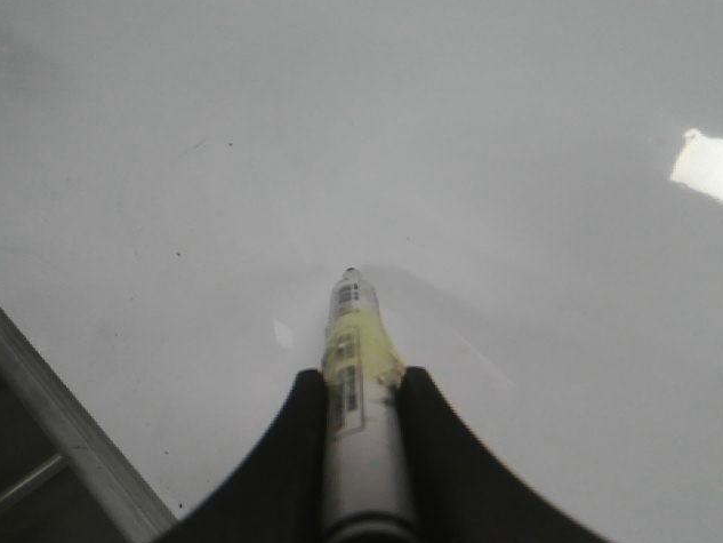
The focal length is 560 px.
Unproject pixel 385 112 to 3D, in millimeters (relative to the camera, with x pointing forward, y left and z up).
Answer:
(224, -10, 64)

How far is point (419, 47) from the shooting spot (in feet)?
0.734

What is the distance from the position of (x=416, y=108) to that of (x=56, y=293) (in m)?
0.193

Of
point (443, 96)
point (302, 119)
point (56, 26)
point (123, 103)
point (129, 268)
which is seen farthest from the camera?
point (56, 26)

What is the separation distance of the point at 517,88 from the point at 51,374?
24.1 centimetres

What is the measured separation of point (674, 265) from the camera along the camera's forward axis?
174 millimetres

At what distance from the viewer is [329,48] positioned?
241 millimetres

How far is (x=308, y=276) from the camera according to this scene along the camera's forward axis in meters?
0.222

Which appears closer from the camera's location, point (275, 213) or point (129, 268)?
point (275, 213)

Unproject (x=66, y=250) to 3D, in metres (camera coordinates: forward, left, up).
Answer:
(0.278, 0.145, 0.010)

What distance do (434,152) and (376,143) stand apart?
25mm

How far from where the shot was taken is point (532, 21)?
0.208 metres

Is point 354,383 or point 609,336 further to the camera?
point 609,336

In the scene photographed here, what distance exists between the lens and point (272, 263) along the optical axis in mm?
230

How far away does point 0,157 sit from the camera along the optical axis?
317mm

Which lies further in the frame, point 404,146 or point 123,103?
point 123,103

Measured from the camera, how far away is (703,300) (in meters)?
0.169

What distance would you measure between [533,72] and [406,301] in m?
0.096

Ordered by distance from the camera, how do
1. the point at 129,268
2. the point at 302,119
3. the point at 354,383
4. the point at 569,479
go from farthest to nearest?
the point at 129,268, the point at 302,119, the point at 569,479, the point at 354,383

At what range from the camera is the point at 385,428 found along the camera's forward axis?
9.3 cm

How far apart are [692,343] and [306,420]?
132mm

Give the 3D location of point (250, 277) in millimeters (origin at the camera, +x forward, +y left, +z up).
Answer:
(232, 46, -2)

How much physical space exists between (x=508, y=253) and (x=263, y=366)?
10.4 centimetres
